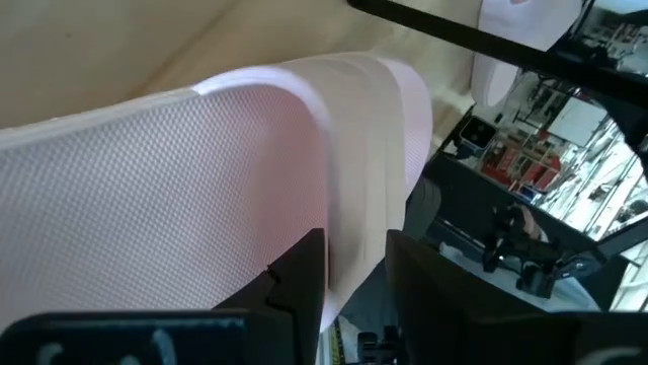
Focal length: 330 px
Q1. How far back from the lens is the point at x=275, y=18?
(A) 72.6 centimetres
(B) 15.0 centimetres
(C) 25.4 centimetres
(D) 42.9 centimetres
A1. (B)

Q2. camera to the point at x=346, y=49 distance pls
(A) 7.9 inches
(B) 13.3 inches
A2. (A)

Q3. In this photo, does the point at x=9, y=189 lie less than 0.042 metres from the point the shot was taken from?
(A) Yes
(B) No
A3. (B)

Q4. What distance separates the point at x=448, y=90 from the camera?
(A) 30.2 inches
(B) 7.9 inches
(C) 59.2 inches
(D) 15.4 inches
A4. (D)

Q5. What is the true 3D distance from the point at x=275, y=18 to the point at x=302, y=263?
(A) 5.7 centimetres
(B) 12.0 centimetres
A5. (B)

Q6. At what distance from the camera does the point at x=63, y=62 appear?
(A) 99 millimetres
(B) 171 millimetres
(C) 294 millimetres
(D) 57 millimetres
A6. (A)

